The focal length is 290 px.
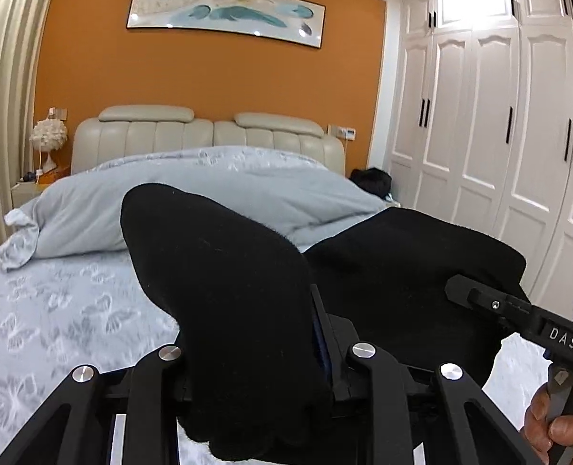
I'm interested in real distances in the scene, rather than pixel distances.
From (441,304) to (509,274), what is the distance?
5.6cm

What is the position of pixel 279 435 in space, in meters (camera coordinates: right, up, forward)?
(-0.001, -0.058, 0.069)

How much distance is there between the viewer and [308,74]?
1.997 metres

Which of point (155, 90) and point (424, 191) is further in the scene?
point (424, 191)

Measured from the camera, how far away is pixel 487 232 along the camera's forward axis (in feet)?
4.811

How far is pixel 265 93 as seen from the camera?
1951 mm

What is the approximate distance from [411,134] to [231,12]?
165.9 centimetres

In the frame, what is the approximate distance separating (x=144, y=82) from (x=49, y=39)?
0.966 m

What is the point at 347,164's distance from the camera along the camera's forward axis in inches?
93.24

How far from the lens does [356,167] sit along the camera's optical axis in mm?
2417

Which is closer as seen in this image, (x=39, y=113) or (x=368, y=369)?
(x=368, y=369)

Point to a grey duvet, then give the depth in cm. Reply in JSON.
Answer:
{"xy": [220, 179], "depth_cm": 97.2}

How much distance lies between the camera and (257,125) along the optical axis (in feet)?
6.037

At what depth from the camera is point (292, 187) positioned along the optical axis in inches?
46.07

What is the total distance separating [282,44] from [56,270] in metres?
2.024

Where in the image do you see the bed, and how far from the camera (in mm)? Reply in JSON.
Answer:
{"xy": [30, 331], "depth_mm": 447}

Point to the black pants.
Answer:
(229, 284)

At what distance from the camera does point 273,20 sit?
175.3cm

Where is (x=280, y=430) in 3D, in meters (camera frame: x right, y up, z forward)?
(-0.001, -0.055, 0.068)

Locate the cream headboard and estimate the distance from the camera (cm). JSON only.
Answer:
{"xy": [153, 132], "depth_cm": 160.0}

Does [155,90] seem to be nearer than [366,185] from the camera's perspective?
Yes
